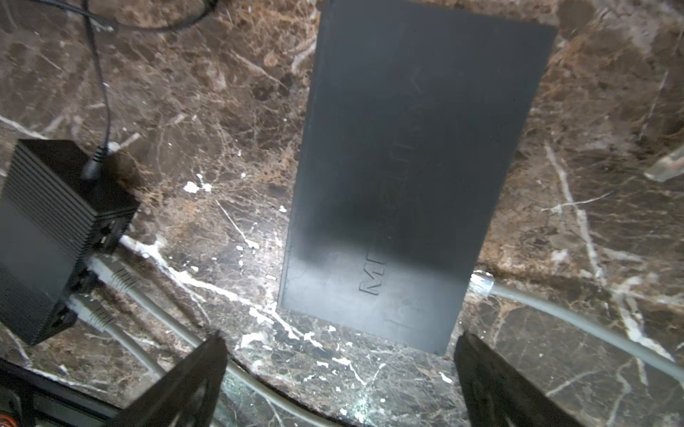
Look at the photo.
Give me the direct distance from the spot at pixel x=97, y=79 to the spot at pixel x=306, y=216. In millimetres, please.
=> 172 millimetres
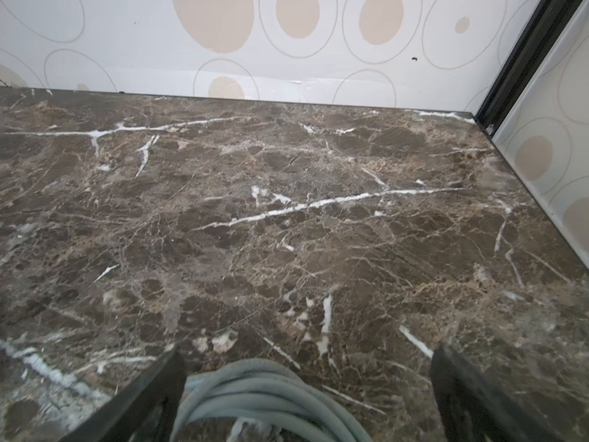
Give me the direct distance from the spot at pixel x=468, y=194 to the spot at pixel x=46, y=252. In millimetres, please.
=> 391 millimetres
